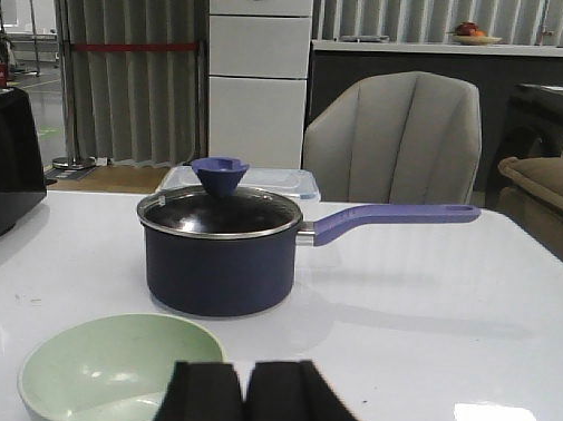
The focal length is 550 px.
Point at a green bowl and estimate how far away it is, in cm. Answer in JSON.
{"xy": [93, 384], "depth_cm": 44.1}
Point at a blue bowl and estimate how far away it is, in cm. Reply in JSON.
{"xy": [219, 173], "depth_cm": 54.7}
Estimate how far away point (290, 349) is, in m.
0.50
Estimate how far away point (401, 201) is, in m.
1.59
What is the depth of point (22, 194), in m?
0.78
